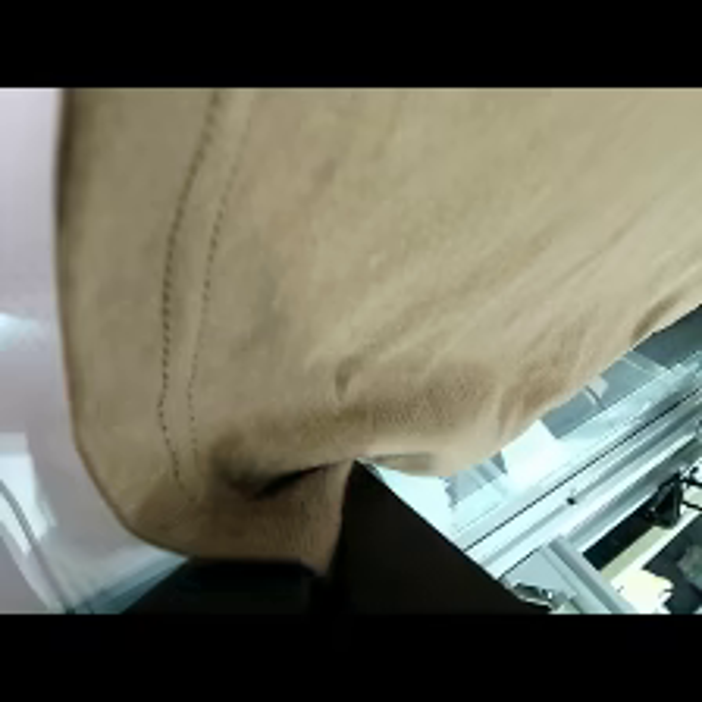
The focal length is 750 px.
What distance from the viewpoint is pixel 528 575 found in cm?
42.3

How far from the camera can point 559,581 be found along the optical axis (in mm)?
420

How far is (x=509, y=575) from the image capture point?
1.381 ft

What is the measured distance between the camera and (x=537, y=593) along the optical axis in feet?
1.376
